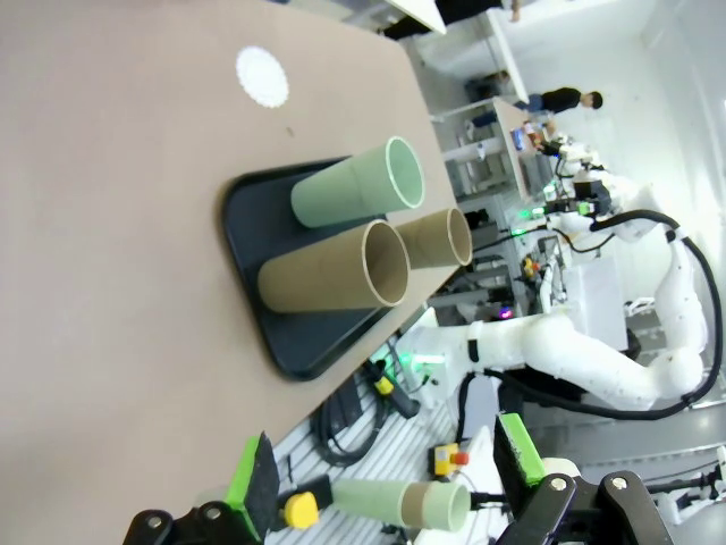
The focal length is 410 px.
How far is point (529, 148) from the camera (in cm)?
218.5
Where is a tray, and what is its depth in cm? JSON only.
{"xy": [306, 343], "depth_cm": 52.1}
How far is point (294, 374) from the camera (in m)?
0.487
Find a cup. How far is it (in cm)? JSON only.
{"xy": [377, 182], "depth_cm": 45.0}
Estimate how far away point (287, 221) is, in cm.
52.6
